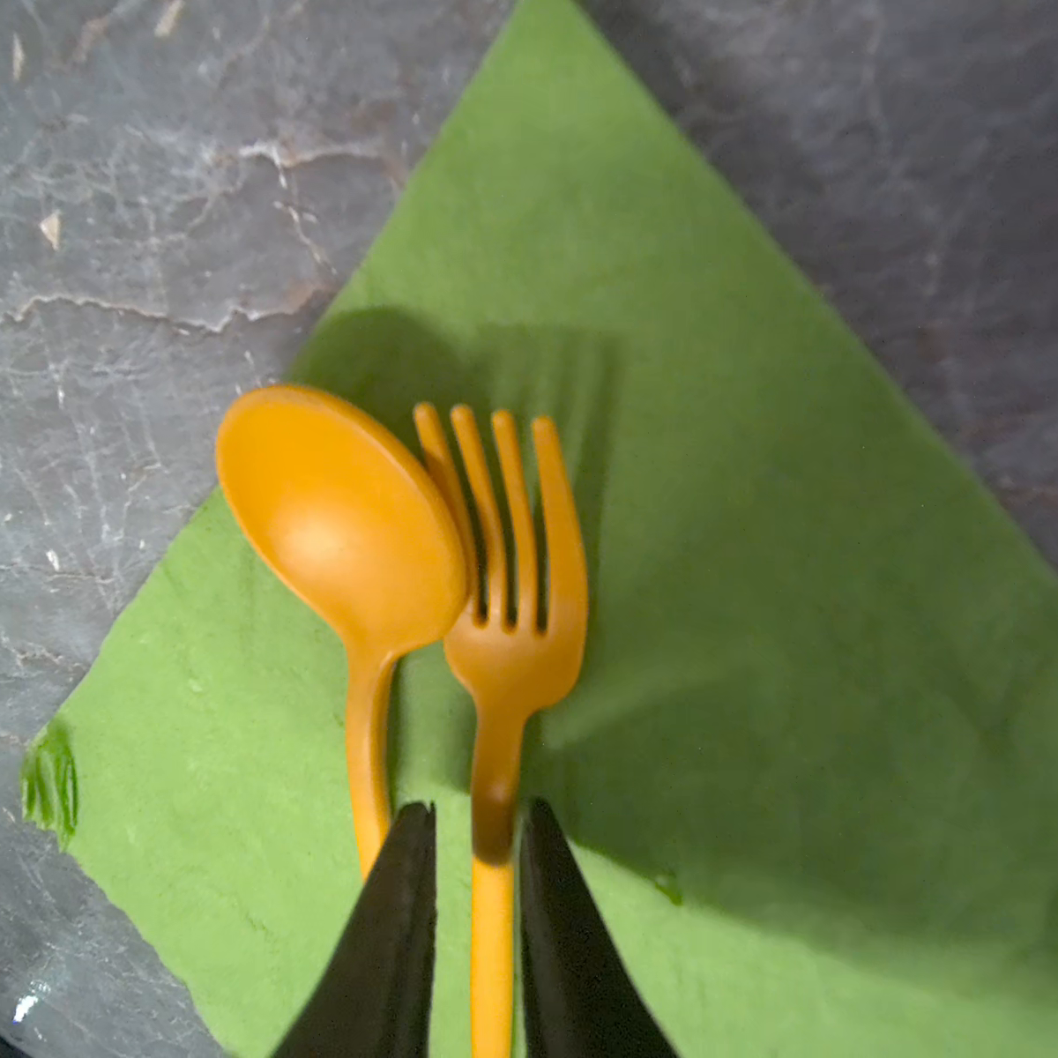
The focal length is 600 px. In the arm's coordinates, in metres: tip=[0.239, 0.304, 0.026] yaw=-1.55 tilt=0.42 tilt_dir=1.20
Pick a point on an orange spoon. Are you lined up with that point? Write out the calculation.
Orange spoon: pixel (344, 523)
Going straight down, the gripper lands at: (470, 846)
Error right in the picture ≈ -0.021 m
Error up in the picture ≈ 0.047 m
Picture right, in the arm's axes = (cos(yaw), sin(yaw)) = (cos(-1.55), sin(-1.55)) = (0.021, -1.000)
Picture up, in the arm's axes = (-sin(yaw), cos(yaw)) = (1.000, 0.021)
Move = error right * picture right + error up * picture up = -0.021 * (0.021, -1.000) + 0.047 * (1.000, 0.021) = (0.047, 0.022) m
New position = tip + move = (0.239, 0.304) + (0.047, 0.022) = (0.286, 0.326) m
Distance to move = sqrt(0.047^2 + 0.022^2) = 0.052 m
Lined up (within 0.02 m)? 0.052 >= 0.02, so no
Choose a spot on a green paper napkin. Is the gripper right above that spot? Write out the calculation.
Green paper napkin: pixel (791, 686)
Going straight down, the gripper lands at: (470, 846)
Error right in the picture ≈ 0.042 m
Error up in the picture ≈ 0.030 m
Picture right, in the arm's axes = (cos(yaw), sin(yaw)) = (cos(-1.55), sin(-1.55)) = (0.021, -1.000)
Picture up, in the arm's axes = (-sin(yaw), cos(yaw)) = (1.000, 0.021)
Move = error right * picture right + error up * picture up = 0.042 * (0.021, -1.000) + 0.030 * (1.000, 0.021) = (0.031, -0.041) m
New position = tip + move = (0.239, 0.304) + (0.031, -0.041) = (0.270, 0.263) m
Distance to move = sqrt(0.031^2 + (-0.041)^2) = 0.051 m
Lined up (within 0.02 m)? 0.051 >= 0.02, so no
